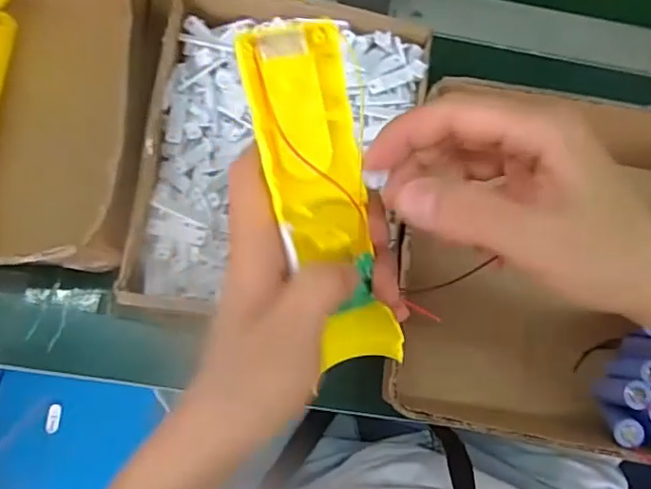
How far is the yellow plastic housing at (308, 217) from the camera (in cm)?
25.9
